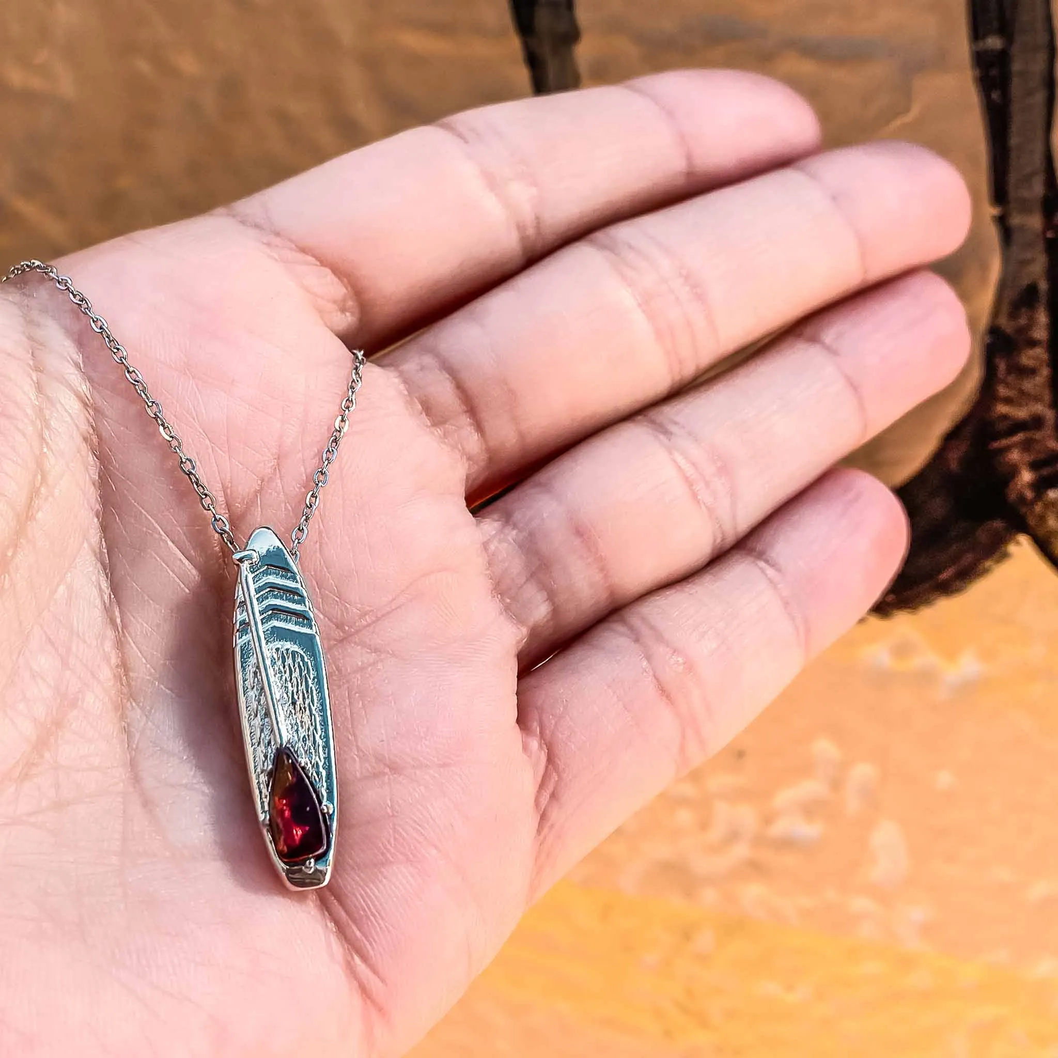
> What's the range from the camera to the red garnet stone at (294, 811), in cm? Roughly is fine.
That's 18 centimeters.
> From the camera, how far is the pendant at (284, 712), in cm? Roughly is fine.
It's roughly 18 centimeters from the lens.
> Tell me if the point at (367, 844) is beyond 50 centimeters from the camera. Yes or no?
no
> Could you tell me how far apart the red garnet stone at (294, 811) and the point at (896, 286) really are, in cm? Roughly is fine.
My estimate is 12 centimeters.
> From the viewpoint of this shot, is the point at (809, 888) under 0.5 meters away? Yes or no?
yes
